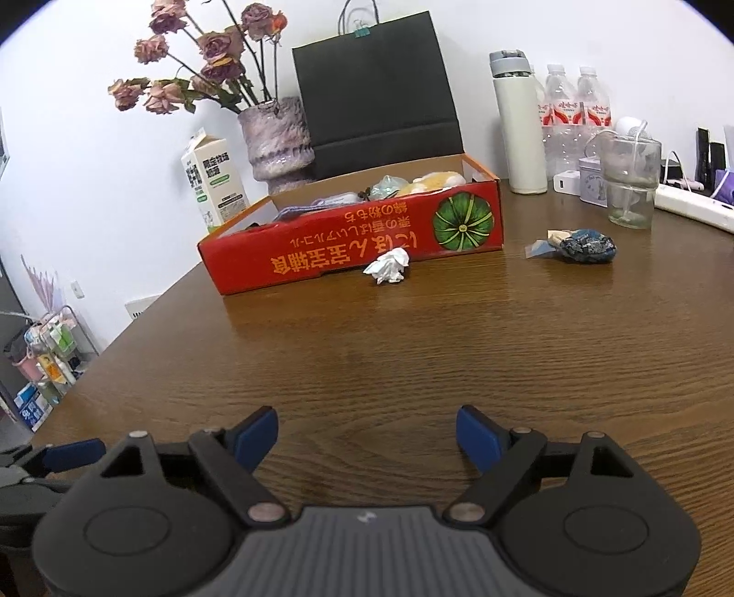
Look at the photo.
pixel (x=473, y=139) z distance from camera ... 54.6 cm
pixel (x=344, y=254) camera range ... 32.8 cm
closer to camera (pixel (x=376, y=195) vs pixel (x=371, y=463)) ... pixel (x=371, y=463)
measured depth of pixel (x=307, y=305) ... 30.4 cm
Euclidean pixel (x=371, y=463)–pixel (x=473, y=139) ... 60.6 cm
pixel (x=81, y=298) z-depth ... 112.9 cm
